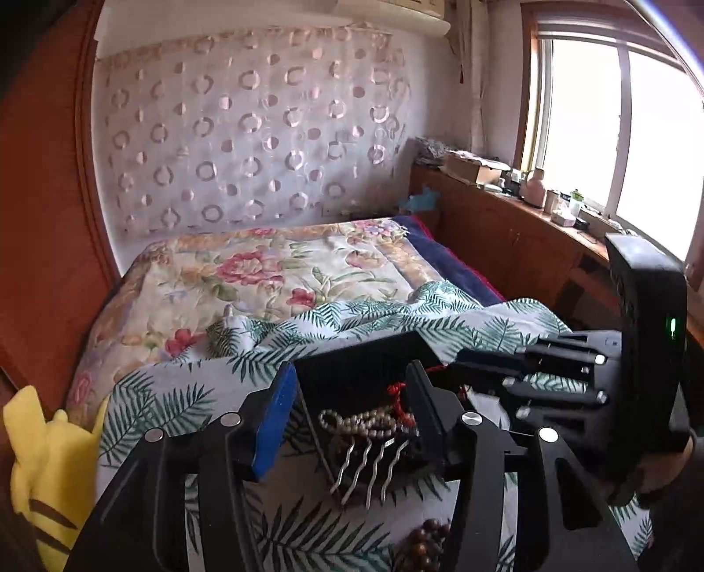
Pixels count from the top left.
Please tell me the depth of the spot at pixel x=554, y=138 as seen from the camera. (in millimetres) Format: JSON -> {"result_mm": 1238}
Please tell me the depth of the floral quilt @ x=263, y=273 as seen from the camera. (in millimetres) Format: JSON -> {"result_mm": 965}
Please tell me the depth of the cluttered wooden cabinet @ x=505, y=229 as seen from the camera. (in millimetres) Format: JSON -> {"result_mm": 1337}
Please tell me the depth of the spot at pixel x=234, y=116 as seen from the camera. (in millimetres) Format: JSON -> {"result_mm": 1370}
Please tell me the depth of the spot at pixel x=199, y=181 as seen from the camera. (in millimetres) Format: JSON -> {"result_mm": 1535}
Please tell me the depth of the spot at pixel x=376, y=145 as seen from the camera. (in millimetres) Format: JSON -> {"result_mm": 1810}
